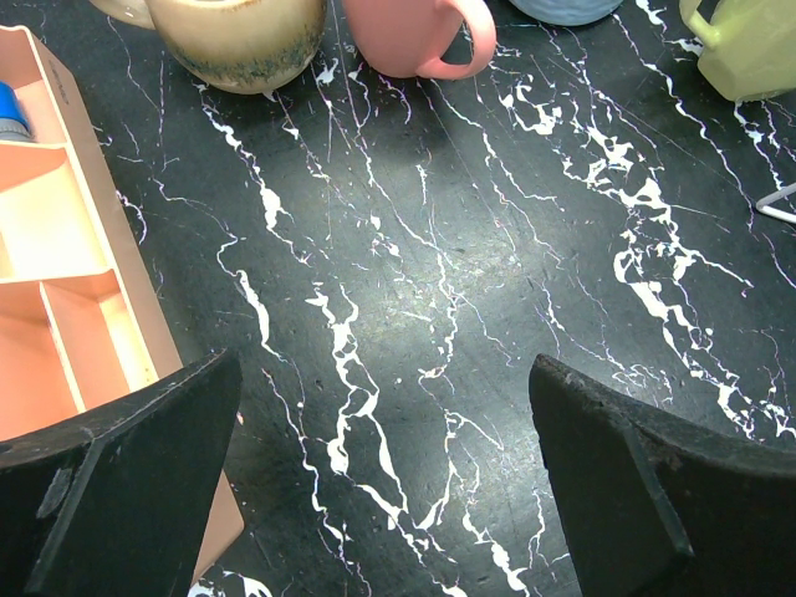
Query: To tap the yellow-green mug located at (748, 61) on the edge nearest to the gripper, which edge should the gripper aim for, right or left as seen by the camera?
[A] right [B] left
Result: [B]
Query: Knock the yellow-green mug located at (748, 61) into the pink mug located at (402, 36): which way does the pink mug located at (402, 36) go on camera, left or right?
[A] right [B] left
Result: [B]
